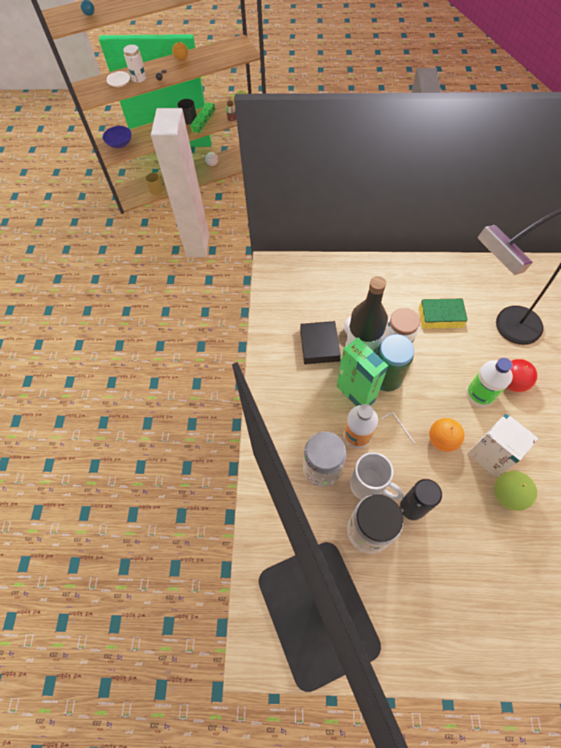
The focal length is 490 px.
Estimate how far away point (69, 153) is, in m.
2.86
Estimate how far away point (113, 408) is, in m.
2.11
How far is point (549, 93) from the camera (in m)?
0.97
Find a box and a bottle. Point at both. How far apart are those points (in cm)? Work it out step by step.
Box: at (502, 445), depth ≈ 93.5 cm
Bottle: at (369, 317), depth ≈ 96.2 cm
Difference across the image ≈ 35.4 cm
Depth difference = 96.2 - 93.5 = 2.7 cm
Total distance = sqrt(difference across the image^2 + depth difference^2) = sqrt(35.4^2 + 2.7^2) = 35.5 cm
